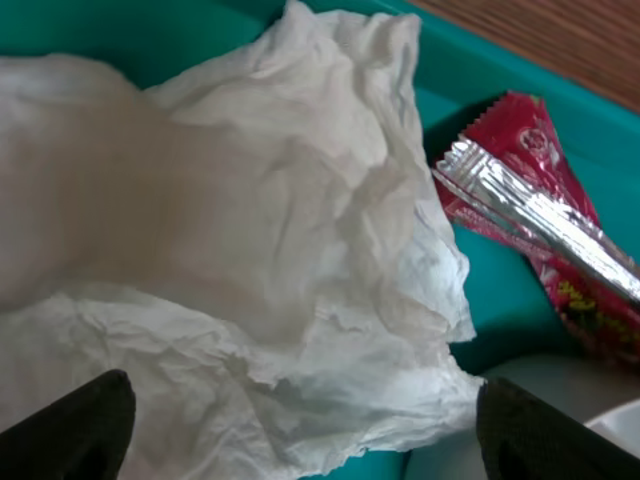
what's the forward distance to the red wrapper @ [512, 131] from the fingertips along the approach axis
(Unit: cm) 4.8 cm
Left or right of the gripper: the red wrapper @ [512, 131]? right
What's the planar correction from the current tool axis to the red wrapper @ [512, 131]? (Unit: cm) right 5.6 cm / up 4.7 cm
